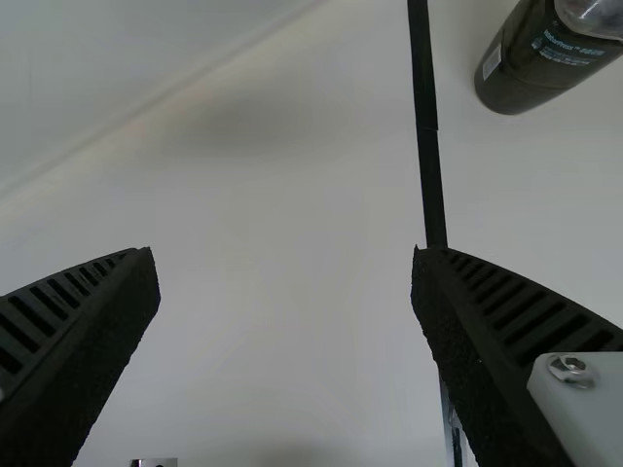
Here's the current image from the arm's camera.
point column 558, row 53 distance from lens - 24 centimeters
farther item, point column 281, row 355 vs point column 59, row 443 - Point column 281, row 355
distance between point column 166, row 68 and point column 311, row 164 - 16 centimeters
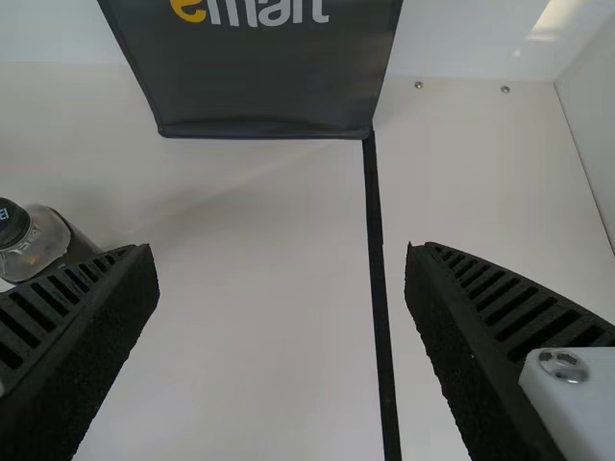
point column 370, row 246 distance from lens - 47 centimeters
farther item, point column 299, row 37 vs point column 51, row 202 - Point column 51, row 202
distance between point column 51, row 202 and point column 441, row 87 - 58 centimeters
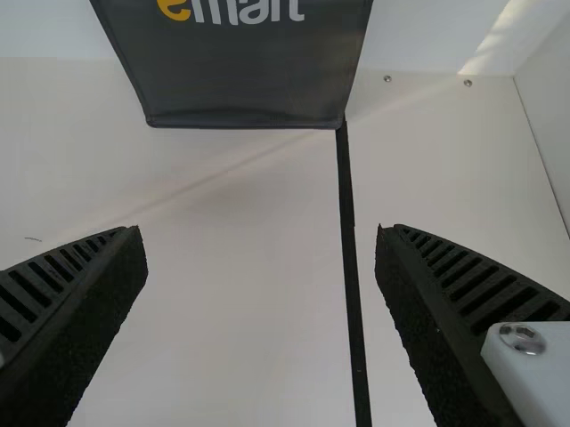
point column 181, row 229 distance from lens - 46 centimeters
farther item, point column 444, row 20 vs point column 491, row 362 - Point column 444, row 20
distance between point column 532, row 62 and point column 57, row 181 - 75 centimeters
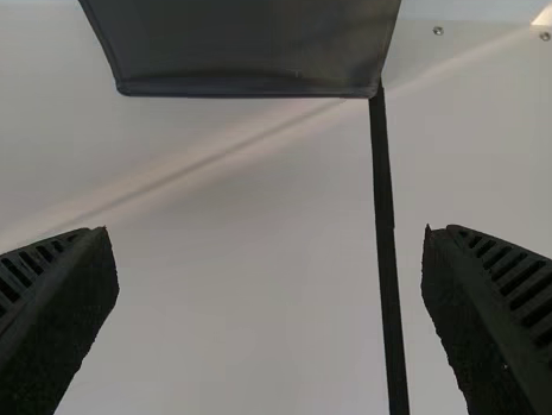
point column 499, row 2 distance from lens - 56 centimeters
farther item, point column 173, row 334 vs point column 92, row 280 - Point column 173, row 334
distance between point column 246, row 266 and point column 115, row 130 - 21 centimeters
